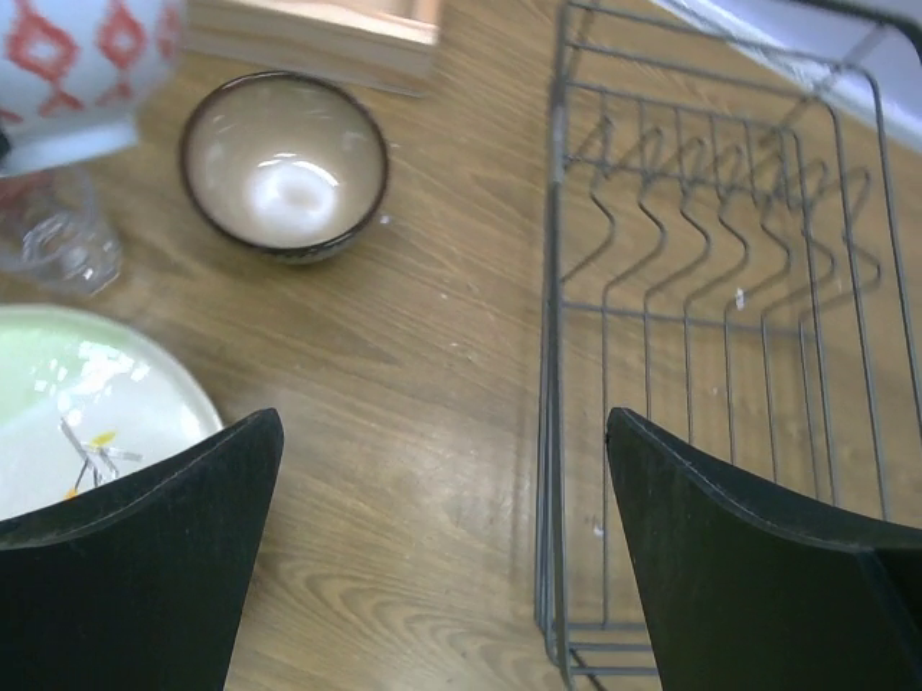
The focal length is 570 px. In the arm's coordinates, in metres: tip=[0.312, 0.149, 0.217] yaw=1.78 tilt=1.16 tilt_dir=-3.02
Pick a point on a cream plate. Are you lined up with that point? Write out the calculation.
Cream plate: pixel (78, 367)
Spot straight below the gripper: (392, 474)
Offset right in the picture ≈ -0.158 m
Offset up in the picture ≈ 0.048 m
Picture right, in the arm's axes = (cos(yaw), sin(yaw)) = (cos(1.78), sin(1.78)) = (-0.208, 0.978)
Picture up, in the arm's axes = (-sin(yaw), cos(yaw)) = (-0.978, -0.208)
Move = offset right · picture right + offset up · picture up = -0.158 · (-0.208, 0.978) + 0.048 · (-0.978, -0.208) = (-0.014, -0.165) m
Goal = tip + move = (0.312, 0.149) + (-0.014, -0.165) = (0.298, -0.016) m
Length of the move = √((-0.014)² + (-0.165)²) = 0.166 m
Lined up (within 0.02 m)? 0.166 ≥ 0.02, so no
